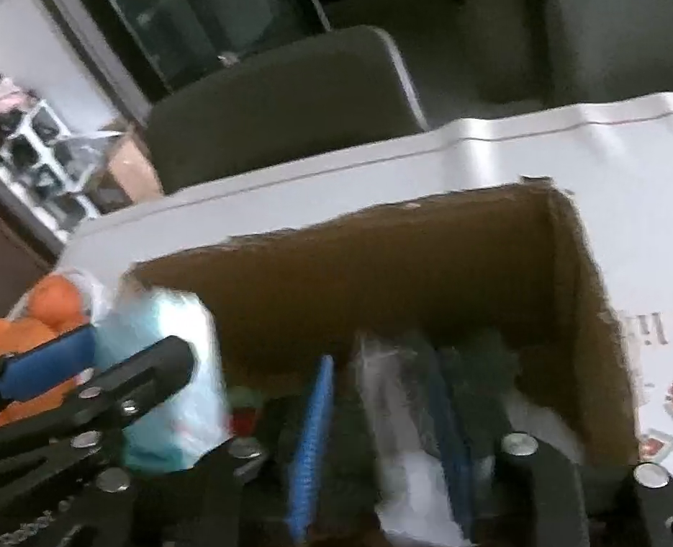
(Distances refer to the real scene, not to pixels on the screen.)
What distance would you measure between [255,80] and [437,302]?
0.37 m

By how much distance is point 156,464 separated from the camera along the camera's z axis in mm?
152

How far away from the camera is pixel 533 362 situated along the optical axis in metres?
0.24

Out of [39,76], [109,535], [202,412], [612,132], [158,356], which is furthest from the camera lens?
[39,76]

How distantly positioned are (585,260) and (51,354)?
213 mm

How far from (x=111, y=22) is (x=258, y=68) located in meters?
1.26

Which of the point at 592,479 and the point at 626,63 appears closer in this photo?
the point at 592,479

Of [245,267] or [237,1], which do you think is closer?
[245,267]

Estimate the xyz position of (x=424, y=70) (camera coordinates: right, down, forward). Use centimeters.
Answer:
(39.5, -93.9, 187.5)

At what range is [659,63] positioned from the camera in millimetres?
354

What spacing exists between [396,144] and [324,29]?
3.360 feet

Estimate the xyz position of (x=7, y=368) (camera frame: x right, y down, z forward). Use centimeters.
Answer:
(-13.5, 4.1, 14.2)

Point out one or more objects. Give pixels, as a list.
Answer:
- clear-and-dark plastic snack packet [408, 443]

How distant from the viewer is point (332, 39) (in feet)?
1.42

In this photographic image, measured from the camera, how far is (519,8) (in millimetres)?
1186

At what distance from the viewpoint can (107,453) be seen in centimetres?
8.6

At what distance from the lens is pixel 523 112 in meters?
1.50

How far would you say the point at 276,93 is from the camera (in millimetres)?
478
